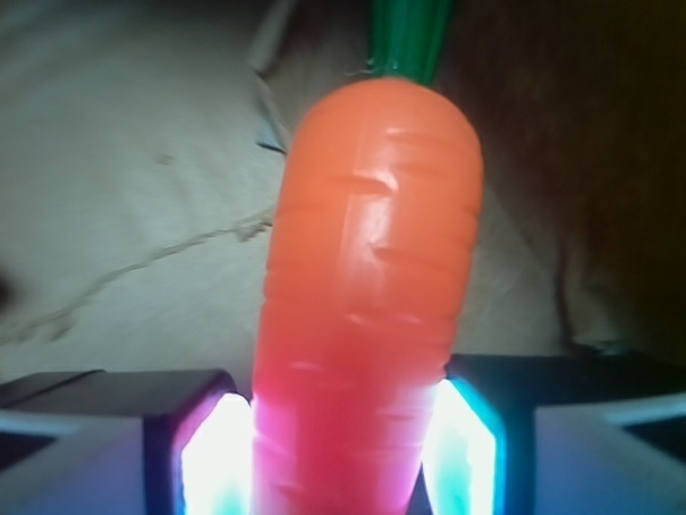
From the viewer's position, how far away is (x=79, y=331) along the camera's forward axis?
9.6cm

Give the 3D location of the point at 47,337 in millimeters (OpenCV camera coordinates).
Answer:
(-81, 22, 94)

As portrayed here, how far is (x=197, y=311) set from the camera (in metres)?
0.10

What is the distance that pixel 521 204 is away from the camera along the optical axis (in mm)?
120

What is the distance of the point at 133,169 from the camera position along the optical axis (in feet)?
0.34

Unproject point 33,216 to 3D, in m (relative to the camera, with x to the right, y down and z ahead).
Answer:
(-0.087, -0.012, 0.096)

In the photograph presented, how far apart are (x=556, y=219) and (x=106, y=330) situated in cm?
13.7

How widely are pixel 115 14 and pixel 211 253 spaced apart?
78 millimetres

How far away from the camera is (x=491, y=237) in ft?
0.40

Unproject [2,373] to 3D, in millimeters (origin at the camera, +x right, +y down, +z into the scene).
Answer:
(-93, 32, 90)

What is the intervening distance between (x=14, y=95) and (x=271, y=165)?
7.9 cm

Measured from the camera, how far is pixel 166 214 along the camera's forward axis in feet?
0.34

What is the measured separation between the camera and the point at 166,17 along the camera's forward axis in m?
0.11

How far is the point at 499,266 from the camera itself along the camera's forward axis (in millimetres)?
119

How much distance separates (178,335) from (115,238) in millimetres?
33

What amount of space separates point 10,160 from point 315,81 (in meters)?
0.09

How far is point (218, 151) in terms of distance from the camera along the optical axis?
0.11 metres

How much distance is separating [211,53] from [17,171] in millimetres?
67
